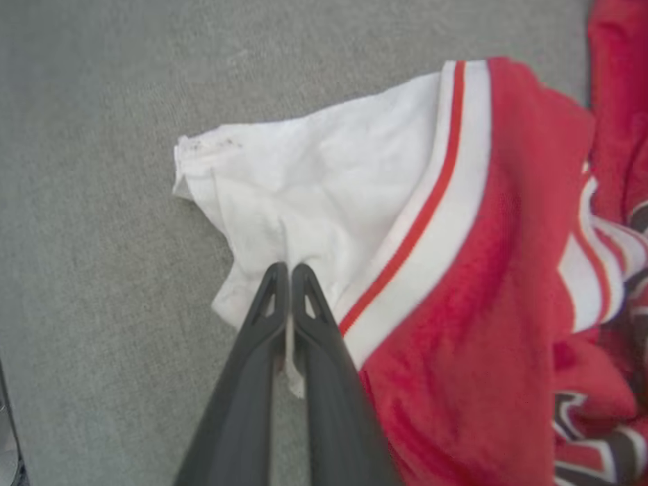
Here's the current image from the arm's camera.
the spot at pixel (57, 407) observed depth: 5.3 inches
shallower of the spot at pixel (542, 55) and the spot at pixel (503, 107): the spot at pixel (503, 107)
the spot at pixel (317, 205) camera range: 5.2 inches
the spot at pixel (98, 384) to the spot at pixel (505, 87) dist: 7.8 inches
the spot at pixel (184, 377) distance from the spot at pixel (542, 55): 9.1 inches
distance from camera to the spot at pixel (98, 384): 5.3 inches
